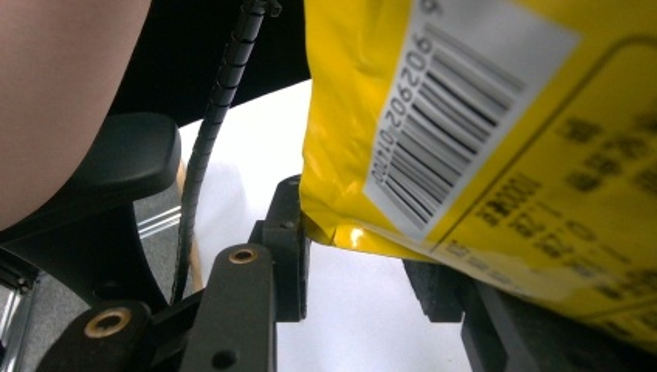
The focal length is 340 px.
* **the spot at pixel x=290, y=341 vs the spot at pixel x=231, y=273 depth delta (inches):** 5.0
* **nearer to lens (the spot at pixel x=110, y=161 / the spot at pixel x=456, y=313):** spot at pixel x=456, y=313
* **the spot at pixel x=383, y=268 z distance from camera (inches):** 8.4
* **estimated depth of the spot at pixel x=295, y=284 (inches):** 3.2
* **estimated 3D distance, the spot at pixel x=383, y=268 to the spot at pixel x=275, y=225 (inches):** 5.8
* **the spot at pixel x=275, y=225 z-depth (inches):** 3.3
